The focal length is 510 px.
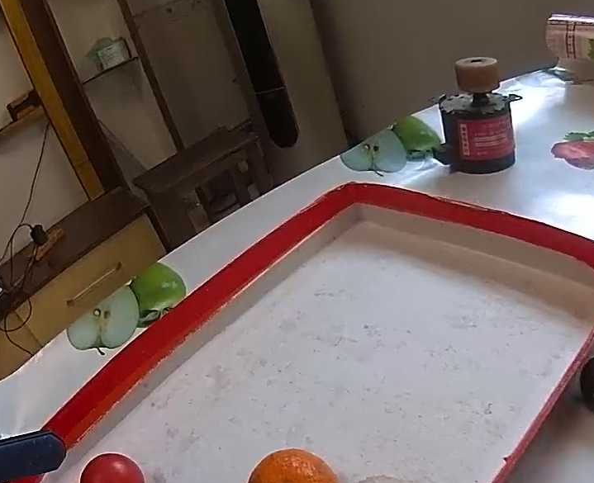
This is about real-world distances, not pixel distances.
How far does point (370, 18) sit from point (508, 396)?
1924mm

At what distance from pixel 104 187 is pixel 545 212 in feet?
6.534

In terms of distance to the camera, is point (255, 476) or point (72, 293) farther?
point (72, 293)

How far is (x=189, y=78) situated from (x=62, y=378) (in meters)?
1.975

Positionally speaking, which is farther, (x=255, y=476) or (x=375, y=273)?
(x=375, y=273)

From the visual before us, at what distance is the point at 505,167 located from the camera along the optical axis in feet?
1.281

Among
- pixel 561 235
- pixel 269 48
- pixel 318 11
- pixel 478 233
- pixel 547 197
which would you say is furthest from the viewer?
pixel 318 11

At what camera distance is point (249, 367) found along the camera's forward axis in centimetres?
27.5

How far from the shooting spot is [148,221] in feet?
5.905

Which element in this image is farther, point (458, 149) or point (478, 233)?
point (458, 149)

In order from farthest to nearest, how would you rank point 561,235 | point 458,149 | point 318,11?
1. point 318,11
2. point 458,149
3. point 561,235

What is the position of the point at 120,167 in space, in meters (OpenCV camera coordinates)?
(-0.735, -0.339, 2.039)

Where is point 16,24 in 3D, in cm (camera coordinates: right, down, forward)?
(-107.2, -90.0, 162.1)

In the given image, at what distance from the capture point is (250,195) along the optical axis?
6.207ft

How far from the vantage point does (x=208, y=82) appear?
6.976 ft

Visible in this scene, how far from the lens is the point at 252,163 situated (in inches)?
65.19

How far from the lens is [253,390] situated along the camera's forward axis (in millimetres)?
259

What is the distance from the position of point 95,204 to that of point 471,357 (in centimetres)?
201.9

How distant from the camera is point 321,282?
320mm

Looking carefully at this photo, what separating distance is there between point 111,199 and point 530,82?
1.779 meters

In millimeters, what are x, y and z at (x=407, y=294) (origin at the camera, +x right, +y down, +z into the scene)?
(63, 30, 286)

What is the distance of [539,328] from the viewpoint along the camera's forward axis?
0.771 feet

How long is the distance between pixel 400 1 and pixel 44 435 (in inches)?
73.17
